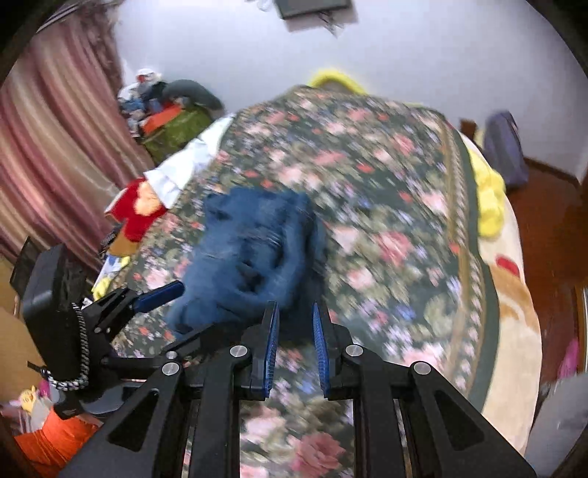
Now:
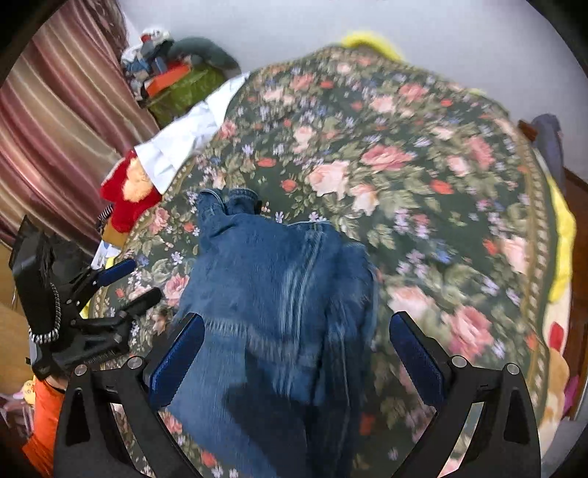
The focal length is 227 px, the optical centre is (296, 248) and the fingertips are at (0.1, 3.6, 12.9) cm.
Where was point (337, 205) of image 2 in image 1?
[297, 188]
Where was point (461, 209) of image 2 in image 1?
[381, 178]
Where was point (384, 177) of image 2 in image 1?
[326, 168]
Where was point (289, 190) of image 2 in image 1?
[267, 187]
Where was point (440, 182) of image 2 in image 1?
[365, 165]
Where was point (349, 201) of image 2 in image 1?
[305, 185]
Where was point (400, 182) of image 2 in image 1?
[337, 170]
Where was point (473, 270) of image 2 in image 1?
[391, 210]
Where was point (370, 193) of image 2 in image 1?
[318, 179]
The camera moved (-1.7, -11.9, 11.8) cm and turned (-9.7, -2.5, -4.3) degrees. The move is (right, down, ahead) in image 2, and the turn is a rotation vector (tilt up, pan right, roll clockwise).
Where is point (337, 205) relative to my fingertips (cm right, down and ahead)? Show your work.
Match in image 1: (297, 188)
Lens distortion: small
Without the rotation = (297, 188) rotated by (9.7, 2.5, 4.3) degrees = (314, 145)
Shift in y = 145 − 205 = -60 px
Pixels from centre = 145 − 248 = -103 px
Depth = (focal length × move down − pixels from centre × move ahead) ÷ shift = (227 × (-11.9) − (-103) × 11.8) ÷ (-60) = (-2701.3 − (-1215.4)) ÷ (-60) = -1485.9 ÷ (-60) = 24.8 cm
Right of the camera ≈ 4.6 cm
Down from the camera ≈ -4.8 cm
Offset = (right, down, depth) − fingertips = (4.6, -4.8, 24.8) − (0.1, 3.6, 12.9) = (4.5, -8.4, 11.9) cm
Between the fingers? no
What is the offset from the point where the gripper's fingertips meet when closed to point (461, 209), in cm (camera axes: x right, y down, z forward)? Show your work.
Match in image 1: (381, 178)
Lens distortion: noticeable, but triangulation still works here
Without the rotation = (381, 178) rotated by (9.7, 2.5, 4.3) degrees = (406, 139)
Shift in y = 139 − 209 = -70 px
Pixels from centre = 139 − 248 = -109 px
Depth = (focal length × move down − pixels from centre × move ahead) ÷ shift = (227 × (-11.9) − (-109) × 11.8) ÷ (-70) = (-2701.3 − (-1286.2)) ÷ (-70) = -1415.1 ÷ (-70) = 20.2 cm
Right of the camera ≈ 18.6 cm
Down from the camera ≈ -4.4 cm
Offset = (right, down, depth) − fingertips = (18.6, -4.4, 20.2) − (0.1, 3.6, 12.9) = (18.5, -8.0, 7.3) cm
Between the fingers? no
